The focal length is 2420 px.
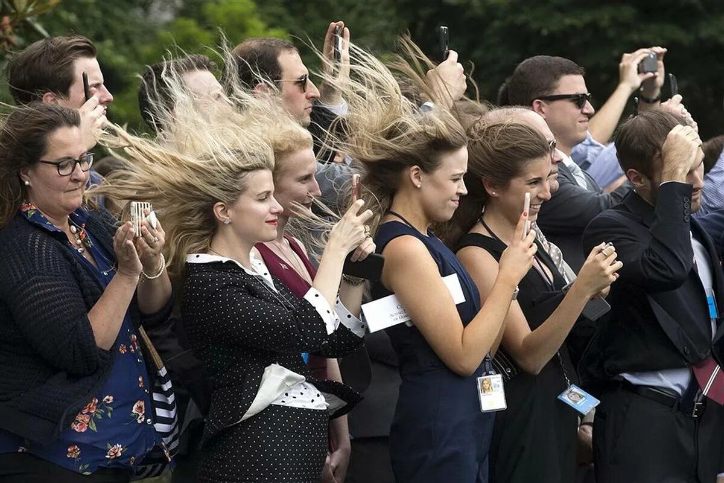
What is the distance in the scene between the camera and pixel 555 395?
887 centimetres

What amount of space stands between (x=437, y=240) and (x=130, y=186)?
1.15 m

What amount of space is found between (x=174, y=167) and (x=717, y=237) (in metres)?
3.39

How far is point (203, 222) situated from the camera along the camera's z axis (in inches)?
321

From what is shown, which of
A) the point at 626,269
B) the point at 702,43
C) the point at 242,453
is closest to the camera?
the point at 242,453

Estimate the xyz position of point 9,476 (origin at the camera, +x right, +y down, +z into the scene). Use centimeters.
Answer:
(-108, 72, 744)

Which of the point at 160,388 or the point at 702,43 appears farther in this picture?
the point at 702,43

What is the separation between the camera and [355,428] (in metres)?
9.64

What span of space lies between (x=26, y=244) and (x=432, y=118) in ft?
5.96

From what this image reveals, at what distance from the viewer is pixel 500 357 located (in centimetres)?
891

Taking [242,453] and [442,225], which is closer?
[242,453]

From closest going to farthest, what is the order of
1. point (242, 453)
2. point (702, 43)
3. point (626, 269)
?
point (242, 453) → point (626, 269) → point (702, 43)

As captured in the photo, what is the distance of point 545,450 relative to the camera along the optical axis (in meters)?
8.68

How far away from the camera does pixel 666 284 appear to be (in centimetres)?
886

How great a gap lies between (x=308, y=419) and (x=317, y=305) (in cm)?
37

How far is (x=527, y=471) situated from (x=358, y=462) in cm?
120

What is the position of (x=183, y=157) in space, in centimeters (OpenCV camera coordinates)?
(-61, -28, 820)

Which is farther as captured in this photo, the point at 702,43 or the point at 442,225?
the point at 702,43

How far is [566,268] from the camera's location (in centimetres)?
971

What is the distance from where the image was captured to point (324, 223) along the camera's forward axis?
8.67 meters

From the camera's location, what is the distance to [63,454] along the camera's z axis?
24.5ft

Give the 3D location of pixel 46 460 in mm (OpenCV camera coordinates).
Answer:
(-969, 674, 7449)

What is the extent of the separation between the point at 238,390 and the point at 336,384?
616 mm
